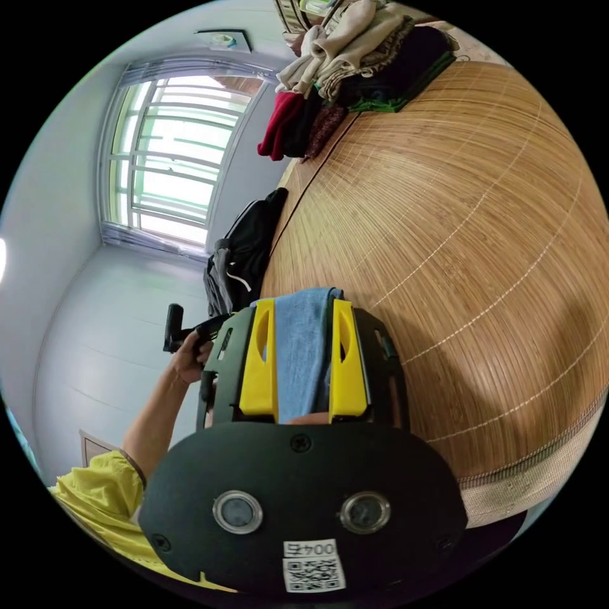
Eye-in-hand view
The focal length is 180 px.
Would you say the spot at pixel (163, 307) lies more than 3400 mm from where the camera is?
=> no
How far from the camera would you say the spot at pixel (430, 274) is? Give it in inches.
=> 5
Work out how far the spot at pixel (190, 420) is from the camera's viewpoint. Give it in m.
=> 1.24
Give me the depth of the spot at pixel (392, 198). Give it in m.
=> 0.17
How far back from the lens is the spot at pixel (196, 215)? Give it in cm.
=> 182
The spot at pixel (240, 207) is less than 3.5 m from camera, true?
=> yes
